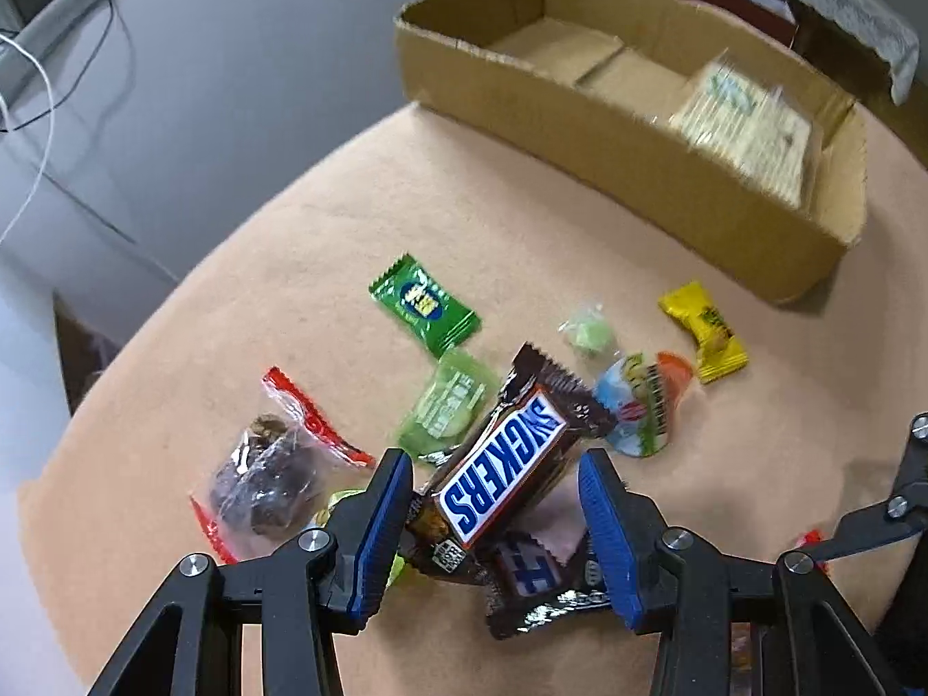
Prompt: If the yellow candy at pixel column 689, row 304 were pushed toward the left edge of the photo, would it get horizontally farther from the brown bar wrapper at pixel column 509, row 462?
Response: No

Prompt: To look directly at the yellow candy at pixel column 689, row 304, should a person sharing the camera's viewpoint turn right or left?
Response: Right

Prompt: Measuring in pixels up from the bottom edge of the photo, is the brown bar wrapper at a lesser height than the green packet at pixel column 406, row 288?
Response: Yes

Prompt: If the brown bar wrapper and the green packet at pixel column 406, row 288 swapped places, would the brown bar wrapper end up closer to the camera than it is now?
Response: No

